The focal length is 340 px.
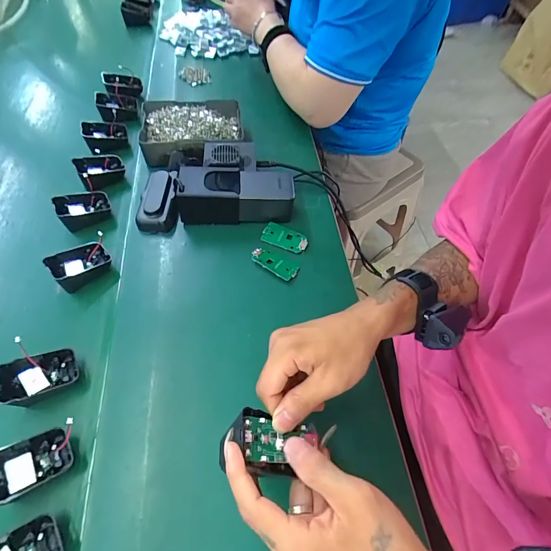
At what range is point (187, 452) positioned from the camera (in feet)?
1.07

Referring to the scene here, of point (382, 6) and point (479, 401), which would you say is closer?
point (479, 401)

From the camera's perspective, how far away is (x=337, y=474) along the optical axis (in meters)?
0.23

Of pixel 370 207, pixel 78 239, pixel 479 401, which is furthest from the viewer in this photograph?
pixel 370 207

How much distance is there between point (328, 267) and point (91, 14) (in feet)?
5.23

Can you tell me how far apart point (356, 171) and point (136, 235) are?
0.51 m

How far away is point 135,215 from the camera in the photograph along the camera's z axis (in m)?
0.48

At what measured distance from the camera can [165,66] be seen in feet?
2.59

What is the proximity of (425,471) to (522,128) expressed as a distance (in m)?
0.38

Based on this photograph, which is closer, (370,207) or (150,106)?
(150,106)

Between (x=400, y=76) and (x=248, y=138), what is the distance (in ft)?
1.03

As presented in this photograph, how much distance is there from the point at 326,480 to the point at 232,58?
0.87m

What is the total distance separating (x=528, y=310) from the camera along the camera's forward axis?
0.946 ft

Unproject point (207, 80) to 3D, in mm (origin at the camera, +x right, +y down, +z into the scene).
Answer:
(-142, -406, 709)

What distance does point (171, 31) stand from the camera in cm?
80.4

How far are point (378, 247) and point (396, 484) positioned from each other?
105.5 centimetres

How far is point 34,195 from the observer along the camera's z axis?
1.755 feet

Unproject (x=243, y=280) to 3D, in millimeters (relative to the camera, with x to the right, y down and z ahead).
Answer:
(-42, 6, 442)

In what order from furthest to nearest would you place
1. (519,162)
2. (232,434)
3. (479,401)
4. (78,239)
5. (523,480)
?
(78,239), (479,401), (523,480), (519,162), (232,434)

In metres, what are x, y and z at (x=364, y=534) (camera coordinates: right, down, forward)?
(0.055, 0.159, 0.208)

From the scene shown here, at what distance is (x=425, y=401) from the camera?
42.3 centimetres

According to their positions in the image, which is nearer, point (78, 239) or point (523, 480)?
point (523, 480)

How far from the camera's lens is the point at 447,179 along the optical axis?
1.64m
